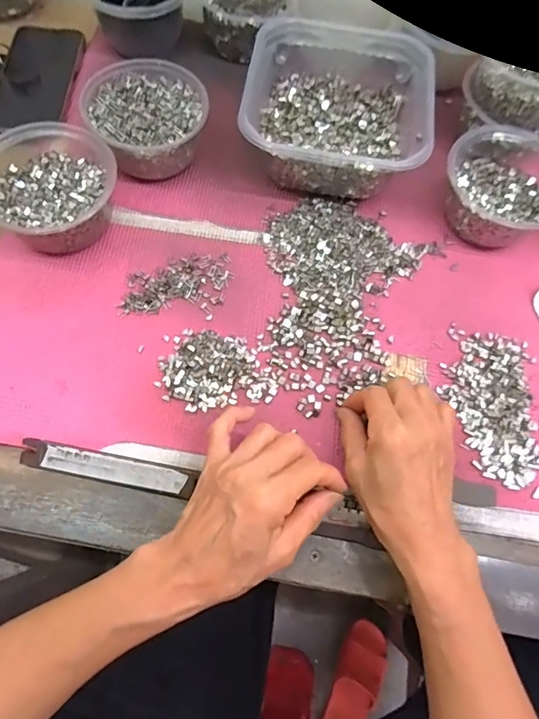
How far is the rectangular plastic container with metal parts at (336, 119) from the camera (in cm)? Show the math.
Edge pixels: (238, 110), (434, 110)
True size ≈ 19.6 cm
Apparent size = 434 − 238 = 196 px
Focal length ≈ 470 px
Depth = focal length × true size ÷ apparent size = 470 × 19.6 ÷ 196 = 47.0 cm
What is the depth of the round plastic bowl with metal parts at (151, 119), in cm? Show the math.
Edge pixels: (79, 111), (209, 111)
True size ≈ 12.8 cm
Apparent size = 209 − 79 = 130 px
Depth = focal length × true size ÷ apparent size = 470 × 12.8 ÷ 130 = 46.3 cm
